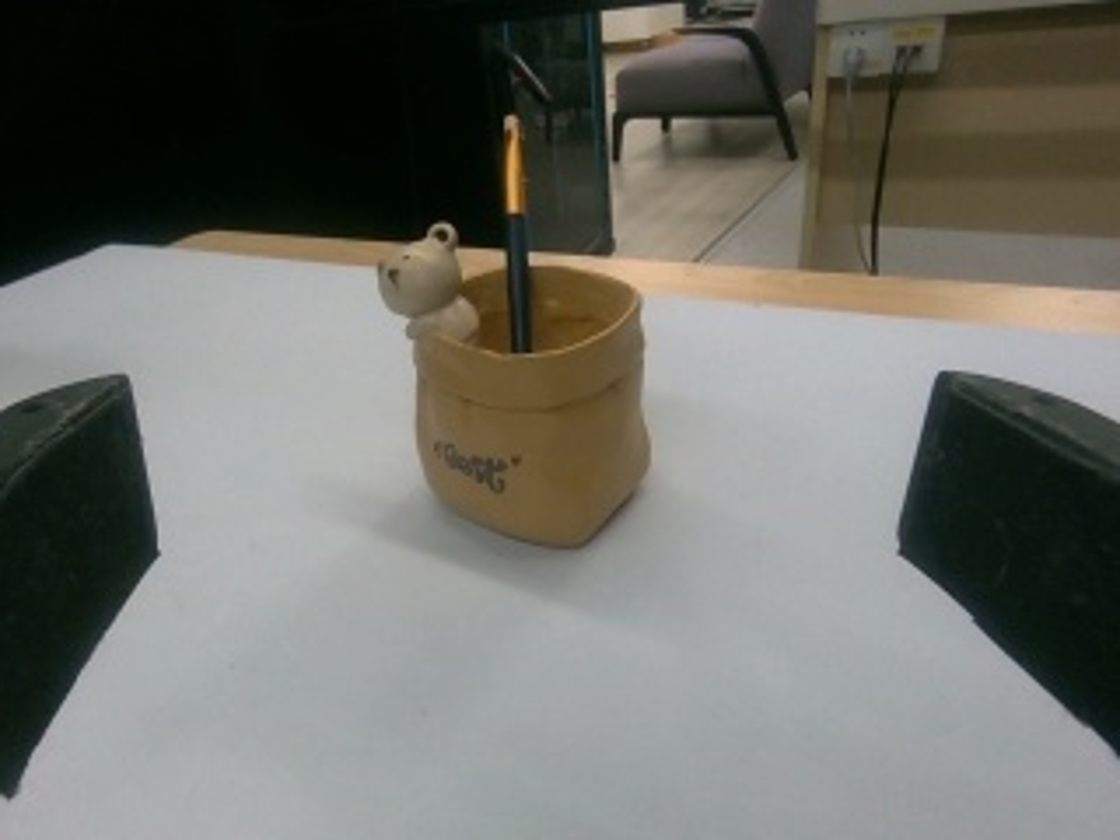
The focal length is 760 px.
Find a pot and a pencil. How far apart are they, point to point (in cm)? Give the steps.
Pot: pixel (533, 435), depth ≈ 24.0 cm
Pencil: pixel (516, 225), depth ≈ 27.7 cm
Offset across the image ≈ 7.6 cm
Depth offset = 27.7 − 24.0 = 3.7 cm
Distance = √(offset across the image² + depth offset²) = √(7.6² + 3.7²) = 8.5 cm
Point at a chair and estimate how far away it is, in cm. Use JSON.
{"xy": [712, 68], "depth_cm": 308.2}
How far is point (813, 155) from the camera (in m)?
1.429
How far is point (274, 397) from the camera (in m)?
0.399
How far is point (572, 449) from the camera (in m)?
0.243
